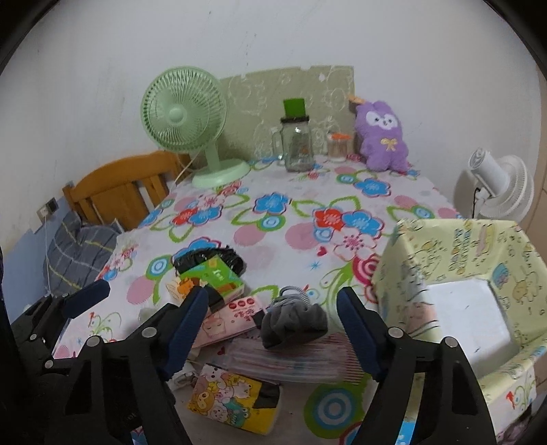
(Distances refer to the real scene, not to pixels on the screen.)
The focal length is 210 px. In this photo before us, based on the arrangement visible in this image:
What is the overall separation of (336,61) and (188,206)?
0.562m

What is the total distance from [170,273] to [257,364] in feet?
0.668

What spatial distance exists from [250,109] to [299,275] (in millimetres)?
522

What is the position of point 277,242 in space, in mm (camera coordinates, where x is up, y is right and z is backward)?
(-11, 8, -312)

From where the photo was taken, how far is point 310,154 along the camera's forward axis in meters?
0.484

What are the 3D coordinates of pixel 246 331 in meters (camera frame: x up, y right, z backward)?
(-0.099, -0.026, -0.200)

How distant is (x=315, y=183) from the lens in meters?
0.450

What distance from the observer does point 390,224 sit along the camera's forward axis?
11.90 inches

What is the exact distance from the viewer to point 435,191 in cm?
36.4

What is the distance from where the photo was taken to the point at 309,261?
273mm

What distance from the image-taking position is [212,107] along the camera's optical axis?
1.223ft

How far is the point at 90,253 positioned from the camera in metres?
0.653

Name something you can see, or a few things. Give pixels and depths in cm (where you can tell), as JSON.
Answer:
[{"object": "white fan", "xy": [496, 188]}, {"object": "grey scrunchie", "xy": [294, 320], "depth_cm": 15.9}, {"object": "yellow-green box", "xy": [479, 274]}, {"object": "cartoon tissue pack", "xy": [232, 399], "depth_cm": 12.9}, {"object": "pink pack", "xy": [229, 320], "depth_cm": 20.2}]

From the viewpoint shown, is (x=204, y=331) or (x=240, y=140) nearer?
(x=204, y=331)

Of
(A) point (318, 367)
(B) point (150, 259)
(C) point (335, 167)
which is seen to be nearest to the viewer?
(A) point (318, 367)

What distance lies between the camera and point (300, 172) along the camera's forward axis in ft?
1.663

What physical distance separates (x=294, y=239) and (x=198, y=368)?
21.9cm

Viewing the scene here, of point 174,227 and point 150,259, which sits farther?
point 174,227
